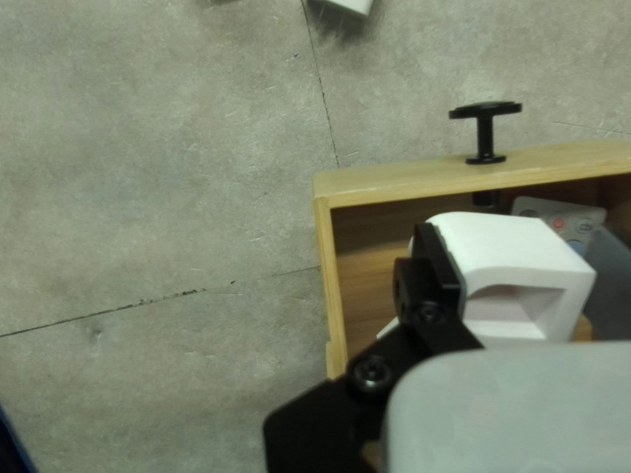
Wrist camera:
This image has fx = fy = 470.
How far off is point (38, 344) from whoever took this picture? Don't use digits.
Thirty-six centimetres.
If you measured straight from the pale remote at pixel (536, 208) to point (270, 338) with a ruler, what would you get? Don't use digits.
Twenty-two centimetres.
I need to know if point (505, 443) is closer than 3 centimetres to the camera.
No.
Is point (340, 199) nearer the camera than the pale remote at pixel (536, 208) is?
Yes.
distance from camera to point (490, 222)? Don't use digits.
Seventeen centimetres.
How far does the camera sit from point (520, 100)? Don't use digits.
Thirty-one centimetres.
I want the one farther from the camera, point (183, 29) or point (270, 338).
Point (270, 338).
